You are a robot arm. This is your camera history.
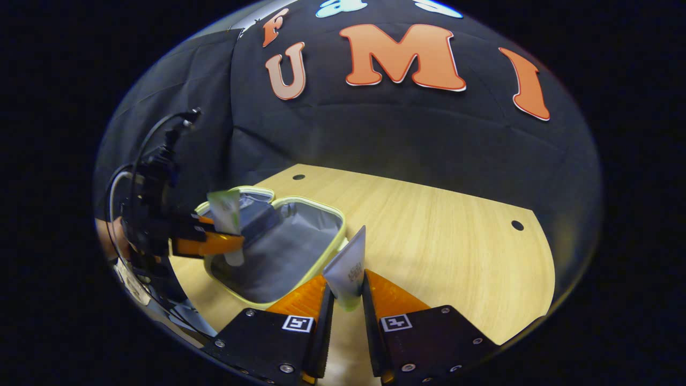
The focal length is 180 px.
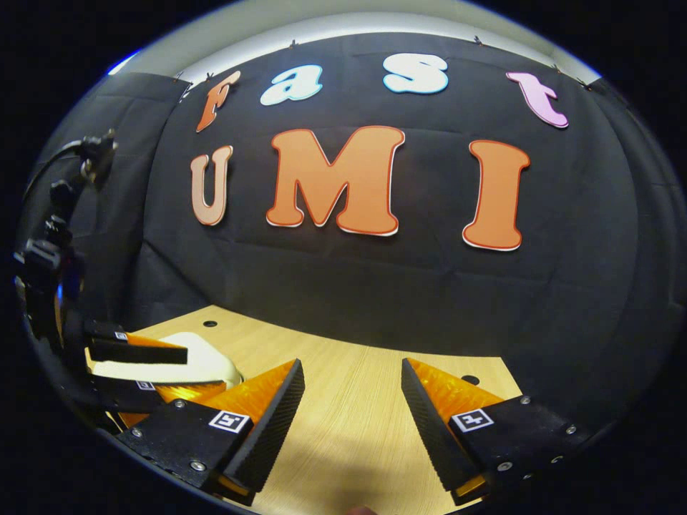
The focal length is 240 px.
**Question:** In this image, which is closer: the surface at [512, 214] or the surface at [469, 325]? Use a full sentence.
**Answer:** Of the surface at [512, 214] and the surface at [469, 325], the one in front from the camera's view is the surface at [512, 214].

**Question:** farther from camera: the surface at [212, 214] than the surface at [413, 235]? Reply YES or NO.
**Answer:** YES

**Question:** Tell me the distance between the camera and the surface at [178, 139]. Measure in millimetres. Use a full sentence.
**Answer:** The photo places the surface at [178, 139] at a depth of 690 mm.

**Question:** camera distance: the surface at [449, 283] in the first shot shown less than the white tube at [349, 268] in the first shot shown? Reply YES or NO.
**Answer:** NO

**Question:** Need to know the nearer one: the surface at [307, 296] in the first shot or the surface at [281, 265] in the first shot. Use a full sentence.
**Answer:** Depth-wise, of the surface at [307, 296] in the first shot and the surface at [281, 265] in the first shot, the nearer is the surface at [307, 296] in the first shot.

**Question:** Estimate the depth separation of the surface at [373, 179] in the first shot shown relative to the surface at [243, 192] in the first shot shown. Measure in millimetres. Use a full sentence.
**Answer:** The distance from the camera to the surface at [373, 179] in the first shot shown exceeds that to the surface at [243, 192] in the first shot shown by 138 mm.

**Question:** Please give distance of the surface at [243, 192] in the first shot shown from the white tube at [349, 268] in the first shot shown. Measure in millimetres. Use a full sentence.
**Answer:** The distance separating the surface at [243, 192] in the first shot shown and the white tube at [349, 268] in the first shot shown is roughly 529 mm.

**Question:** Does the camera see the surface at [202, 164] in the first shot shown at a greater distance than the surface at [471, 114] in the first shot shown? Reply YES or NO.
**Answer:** YES

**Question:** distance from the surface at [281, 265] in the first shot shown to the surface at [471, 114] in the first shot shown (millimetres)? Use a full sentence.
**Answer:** The Euclidean distance from the surface at [281, 265] in the first shot shown to the surface at [471, 114] in the first shot shown measures 636 mm.

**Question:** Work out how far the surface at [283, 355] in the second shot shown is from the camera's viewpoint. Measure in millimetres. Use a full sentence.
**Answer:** The surface at [283, 355] in the second shot shown lies at roughly 565 mm from the camera.

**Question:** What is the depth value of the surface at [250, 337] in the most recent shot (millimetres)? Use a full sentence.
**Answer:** From where the picture was taken, the surface at [250, 337] in the most recent shot is about 635 mm away.

